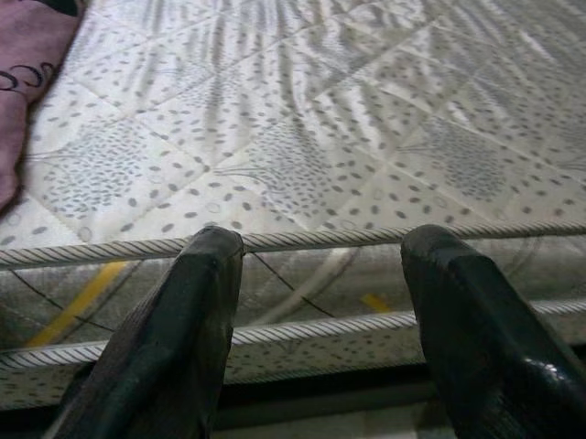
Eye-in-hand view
(1) what is distance between the point at (441, 167) and the point at (369, 421)
Use millimetres. Roughly is fine. Don't use digits.
Solution: four hundred thirty-five millimetres
(2) Work out how far the point at (441, 167) is from the camera's viewpoint. Use millimetres. Roughly is fine. Don't use digits.
Solution: three hundred seventeen millimetres
(3) Which is nearer to us in this shot, the point at (369, 421) or the point at (548, 265)?
Solution: the point at (548, 265)
